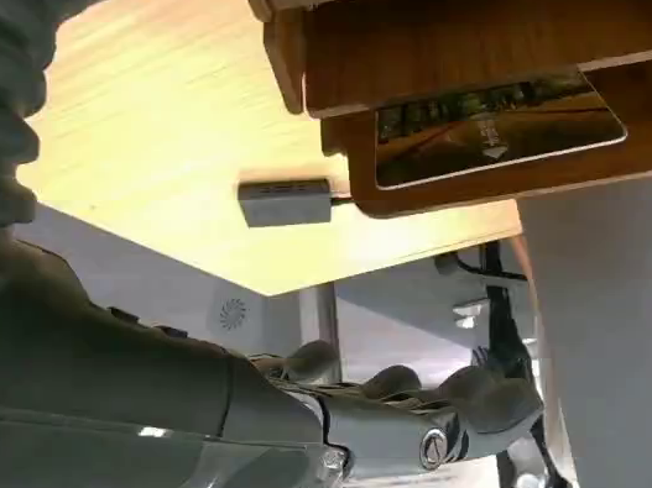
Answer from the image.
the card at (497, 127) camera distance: 12 cm
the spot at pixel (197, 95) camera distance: 33 cm
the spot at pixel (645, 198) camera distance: 31 cm
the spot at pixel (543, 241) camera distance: 34 cm
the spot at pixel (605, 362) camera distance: 31 cm
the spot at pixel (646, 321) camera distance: 30 cm
